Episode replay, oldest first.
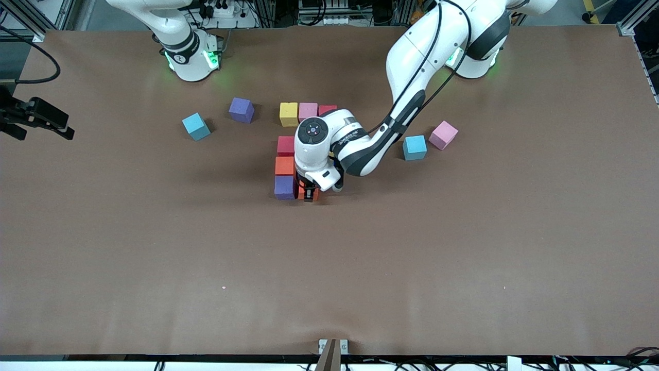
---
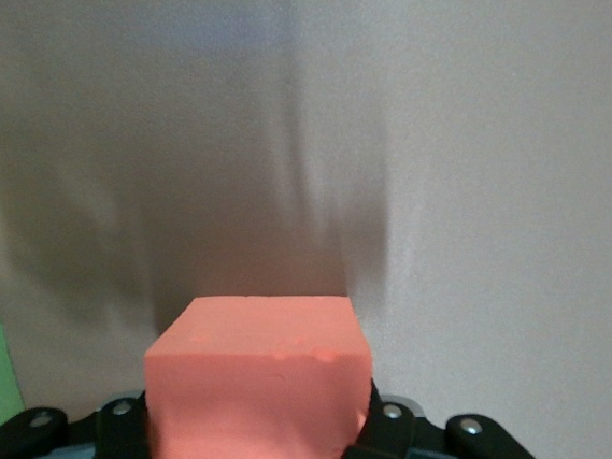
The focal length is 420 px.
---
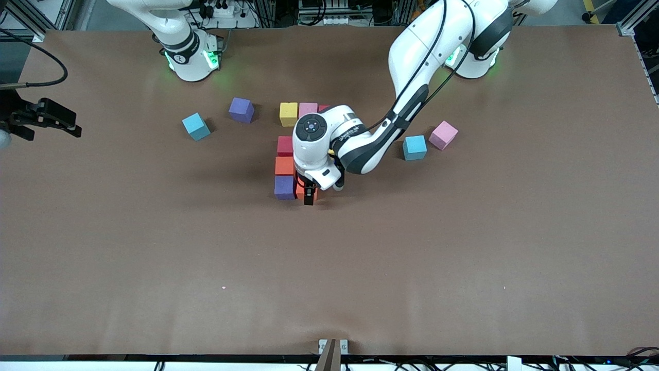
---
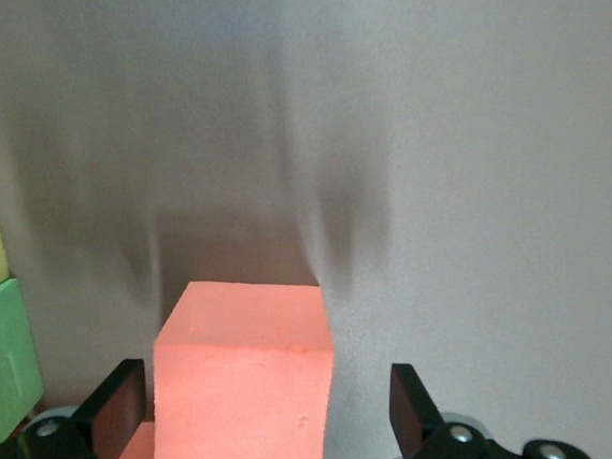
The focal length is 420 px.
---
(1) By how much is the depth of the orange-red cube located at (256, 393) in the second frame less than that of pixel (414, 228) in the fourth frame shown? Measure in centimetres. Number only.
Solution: 8.4
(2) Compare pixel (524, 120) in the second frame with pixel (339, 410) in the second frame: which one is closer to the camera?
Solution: pixel (339, 410) in the second frame
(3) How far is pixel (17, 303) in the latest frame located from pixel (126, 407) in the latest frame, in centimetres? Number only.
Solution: 9.2
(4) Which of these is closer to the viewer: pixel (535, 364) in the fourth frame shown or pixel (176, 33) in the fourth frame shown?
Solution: pixel (176, 33) in the fourth frame shown
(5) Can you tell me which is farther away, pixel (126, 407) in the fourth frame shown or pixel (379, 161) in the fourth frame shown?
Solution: pixel (379, 161) in the fourth frame shown
